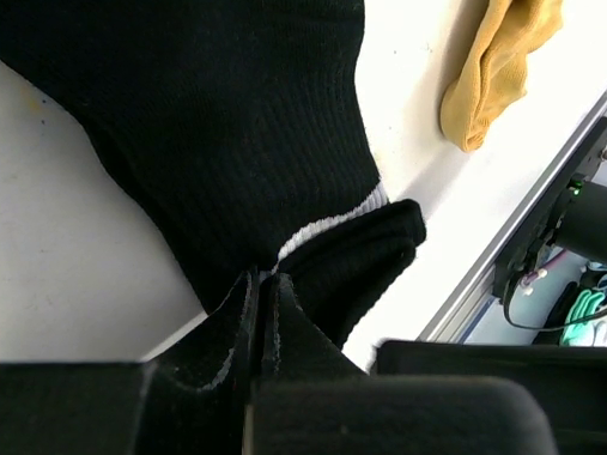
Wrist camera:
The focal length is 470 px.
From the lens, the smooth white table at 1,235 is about 9.0 centimeters away.
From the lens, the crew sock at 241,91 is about 11.6 centimeters away.
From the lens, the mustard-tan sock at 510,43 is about 18.0 centimeters away.
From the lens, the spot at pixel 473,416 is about 3.2 centimeters away.
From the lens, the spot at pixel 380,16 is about 15.0 centimeters away.
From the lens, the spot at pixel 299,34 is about 12.3 centimeters away.
